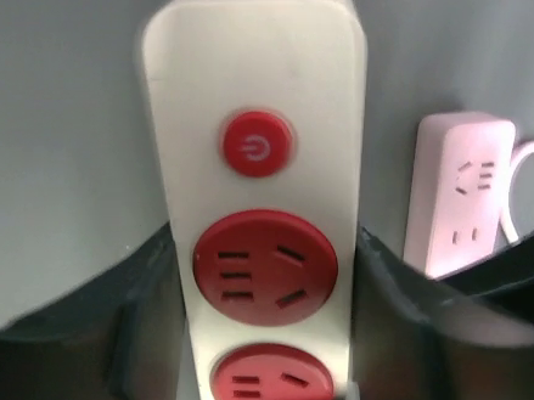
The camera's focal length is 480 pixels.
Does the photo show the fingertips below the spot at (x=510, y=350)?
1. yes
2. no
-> 2
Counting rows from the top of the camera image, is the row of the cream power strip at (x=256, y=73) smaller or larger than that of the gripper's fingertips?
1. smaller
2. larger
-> 1
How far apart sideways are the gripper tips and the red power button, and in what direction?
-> 0.1 inches to the left.
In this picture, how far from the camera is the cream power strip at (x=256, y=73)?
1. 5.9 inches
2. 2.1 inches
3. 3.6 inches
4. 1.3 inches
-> 3
